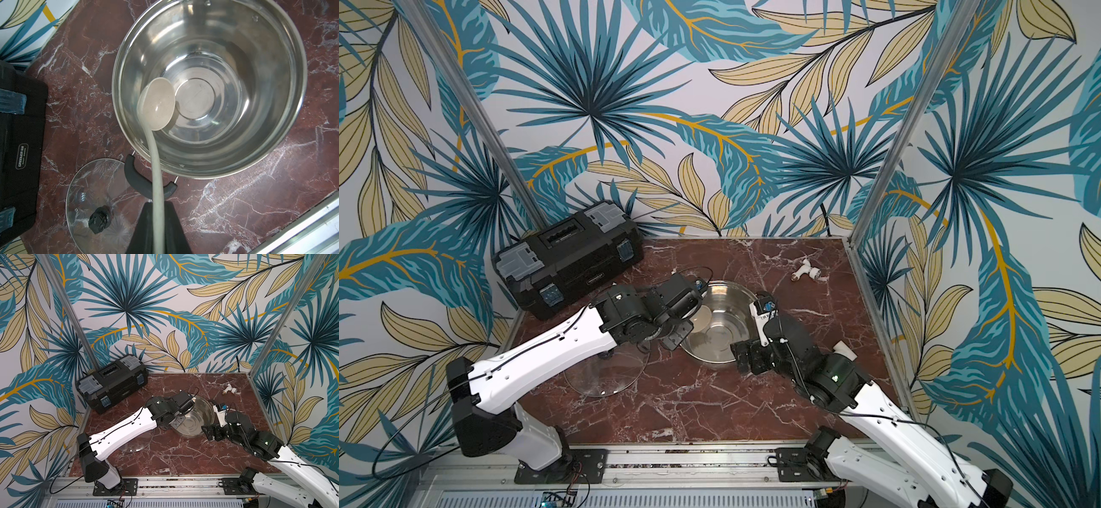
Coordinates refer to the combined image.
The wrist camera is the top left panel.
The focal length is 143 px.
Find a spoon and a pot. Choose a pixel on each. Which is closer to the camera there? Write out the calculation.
Spoon: pixel (158, 103), depth ~ 25.6 cm
Pot: pixel (273, 105), depth ~ 20.6 cm
Depths: 20.6 < 25.6
Answer: pot
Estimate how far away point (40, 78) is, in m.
0.427
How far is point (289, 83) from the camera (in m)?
0.186
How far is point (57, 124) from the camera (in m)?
0.404
